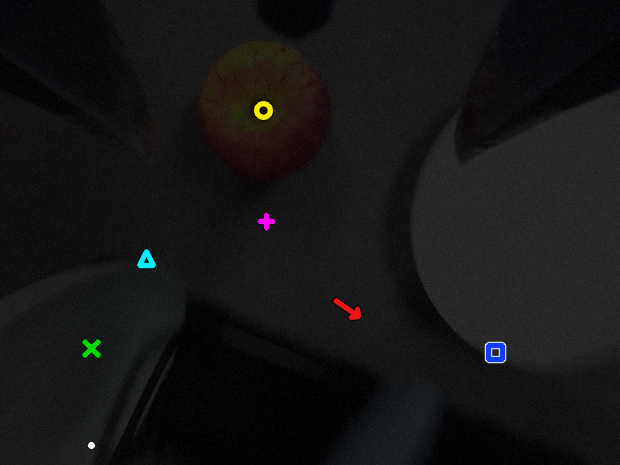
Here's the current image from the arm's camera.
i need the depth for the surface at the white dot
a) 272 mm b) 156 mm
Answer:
a)
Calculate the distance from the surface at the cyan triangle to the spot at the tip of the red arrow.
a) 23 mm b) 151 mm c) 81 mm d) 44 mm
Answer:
b)
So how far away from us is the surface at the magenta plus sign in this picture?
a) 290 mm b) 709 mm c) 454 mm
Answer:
a)
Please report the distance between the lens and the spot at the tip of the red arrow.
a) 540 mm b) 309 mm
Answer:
b)
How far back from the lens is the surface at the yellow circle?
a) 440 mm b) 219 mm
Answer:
b)
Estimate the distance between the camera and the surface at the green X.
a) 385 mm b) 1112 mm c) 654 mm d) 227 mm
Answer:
d)
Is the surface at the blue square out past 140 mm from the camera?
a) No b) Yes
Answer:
b)
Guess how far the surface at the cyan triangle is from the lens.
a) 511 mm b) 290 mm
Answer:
b)
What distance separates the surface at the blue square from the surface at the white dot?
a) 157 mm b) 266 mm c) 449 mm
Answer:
b)
